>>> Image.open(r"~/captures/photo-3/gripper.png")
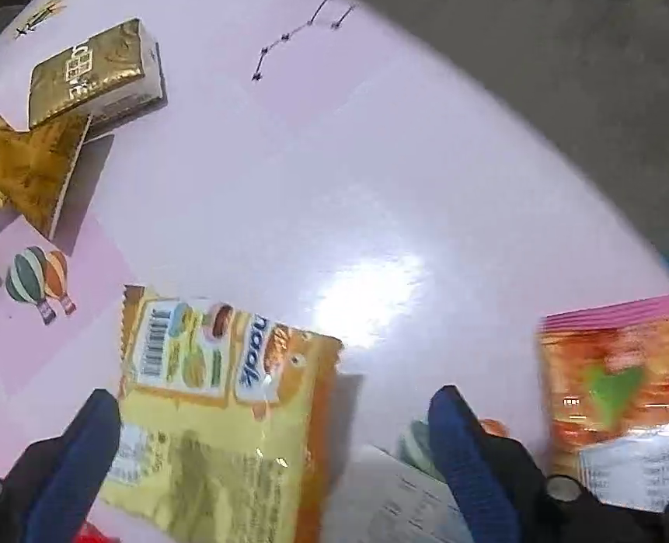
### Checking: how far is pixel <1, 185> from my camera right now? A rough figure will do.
0.20m

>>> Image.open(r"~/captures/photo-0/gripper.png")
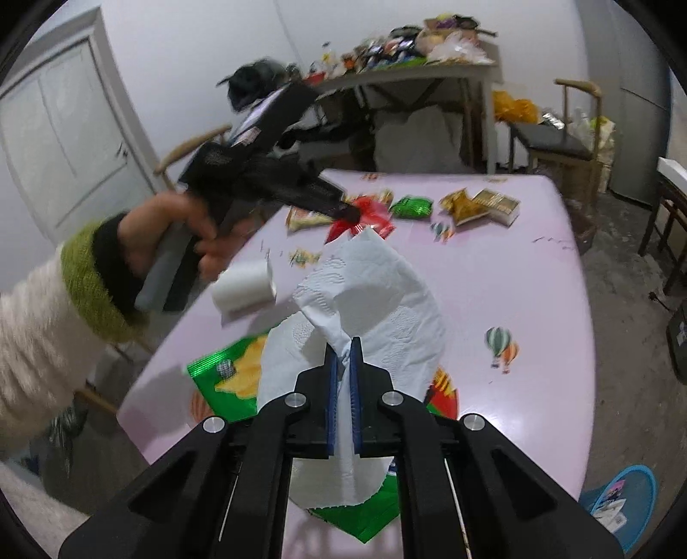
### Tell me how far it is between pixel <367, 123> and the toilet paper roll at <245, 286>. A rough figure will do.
1.39m

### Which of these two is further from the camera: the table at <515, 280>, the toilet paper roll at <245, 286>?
the toilet paper roll

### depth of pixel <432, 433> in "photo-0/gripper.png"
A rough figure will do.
0.06m

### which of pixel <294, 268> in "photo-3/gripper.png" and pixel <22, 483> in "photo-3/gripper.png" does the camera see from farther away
pixel <294, 268> in "photo-3/gripper.png"

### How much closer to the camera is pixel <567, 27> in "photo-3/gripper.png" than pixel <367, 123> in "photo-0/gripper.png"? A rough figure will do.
0.55m

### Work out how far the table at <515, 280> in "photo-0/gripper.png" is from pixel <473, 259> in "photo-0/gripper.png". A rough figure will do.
0.07m

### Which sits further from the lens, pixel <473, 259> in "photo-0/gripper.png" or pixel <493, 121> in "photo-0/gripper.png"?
pixel <493, 121> in "photo-0/gripper.png"

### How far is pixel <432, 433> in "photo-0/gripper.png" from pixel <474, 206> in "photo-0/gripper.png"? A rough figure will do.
0.41m

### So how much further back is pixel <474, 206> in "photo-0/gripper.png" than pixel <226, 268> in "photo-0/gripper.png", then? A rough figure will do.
0.18m

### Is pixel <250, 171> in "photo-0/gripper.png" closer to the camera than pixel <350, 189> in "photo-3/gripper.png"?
yep

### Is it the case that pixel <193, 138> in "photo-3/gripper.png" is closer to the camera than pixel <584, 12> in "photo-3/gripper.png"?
yep

